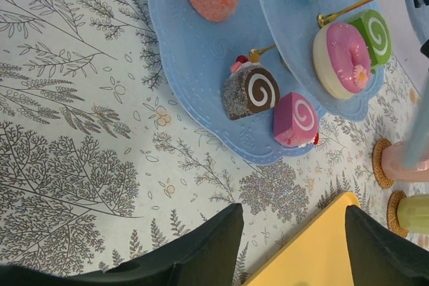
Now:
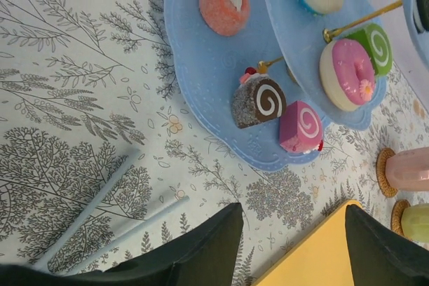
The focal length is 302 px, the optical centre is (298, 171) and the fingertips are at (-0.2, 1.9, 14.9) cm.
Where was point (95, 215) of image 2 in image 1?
[79, 213]
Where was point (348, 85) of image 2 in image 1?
[343, 72]
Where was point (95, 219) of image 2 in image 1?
[79, 217]
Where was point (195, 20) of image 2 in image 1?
[181, 5]
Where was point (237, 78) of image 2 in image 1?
[228, 67]
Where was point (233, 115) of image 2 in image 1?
[224, 106]
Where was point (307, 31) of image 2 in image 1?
[300, 16]
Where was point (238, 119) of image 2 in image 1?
[229, 110]
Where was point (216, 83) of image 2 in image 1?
[206, 73]
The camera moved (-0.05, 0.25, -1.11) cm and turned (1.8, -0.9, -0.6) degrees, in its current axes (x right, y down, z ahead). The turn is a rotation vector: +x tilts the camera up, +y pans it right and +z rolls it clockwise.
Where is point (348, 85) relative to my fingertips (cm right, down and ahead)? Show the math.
Match in image 1: (343, 72)
Lens distortion: small
With the camera's turn undone = (343, 72) rotated by (-1.8, 0.9, 0.6) degrees = (348, 83)
Shift in y = 83 − 85 = -2 px, too small to triangulate
Depth by eye ≈ 27.4 cm
Right of the camera = (x − centre x) × depth / focal length = (348 − 298) × 27.4 / 302 = 4.5 cm
Down from the camera = (y − centre y) × depth / focal length = (85 − 171) × 27.4 / 302 = -7.8 cm
Offset = (right, down, depth) − fingertips = (4.5, -7.8, 27.4) − (-0.2, 1.9, 14.9) = (4.7, -9.7, 12.5) cm
Between the fingers? no
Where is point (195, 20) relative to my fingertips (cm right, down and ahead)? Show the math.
Match in image 1: (181, 5)
Lens distortion: small
With the camera's turn undone = (181, 5) rotated by (-1.8, 0.9, 0.6) degrees = (190, 17)
Shift in x = 190 − 195 = -5 px, too small to triangulate
Depth by eye ≈ 30.6 cm
Right of the camera ≈ -10.6 cm
Down from the camera ≈ -15.4 cm
Offset = (right, down, depth) − fingertips = (-10.6, -15.4, 30.6) − (-0.2, 1.9, 14.9) = (-10.4, -17.3, 15.7) cm
Between the fingers? no
